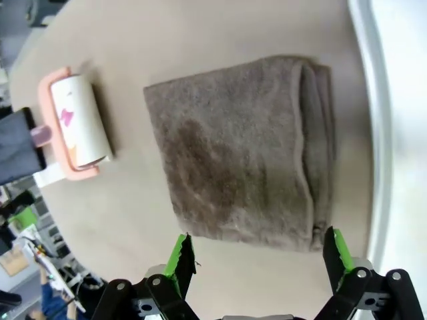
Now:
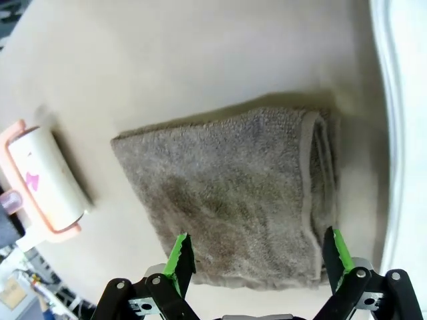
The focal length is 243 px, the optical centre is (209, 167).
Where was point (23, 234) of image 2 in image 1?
[44, 167]
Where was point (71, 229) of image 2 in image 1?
[91, 169]
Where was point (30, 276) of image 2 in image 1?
[35, 246]
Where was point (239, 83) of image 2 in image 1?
[252, 44]
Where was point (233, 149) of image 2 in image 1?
[241, 92]
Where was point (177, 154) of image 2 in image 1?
[196, 97]
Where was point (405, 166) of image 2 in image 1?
[394, 127]
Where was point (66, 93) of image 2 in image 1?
[111, 48]
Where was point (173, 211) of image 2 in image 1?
[186, 156]
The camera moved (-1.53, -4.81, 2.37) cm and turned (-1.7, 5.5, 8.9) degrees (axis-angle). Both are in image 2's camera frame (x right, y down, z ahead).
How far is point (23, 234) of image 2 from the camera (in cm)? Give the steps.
In image 1: (44, 167)
Lens distortion: too large to triangulate
Depth by eye ≈ 21.1 cm
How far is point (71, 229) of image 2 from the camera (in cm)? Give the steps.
In image 1: (91, 169)
Lens distortion: too large to triangulate
Depth by eye ≈ 22.7 cm
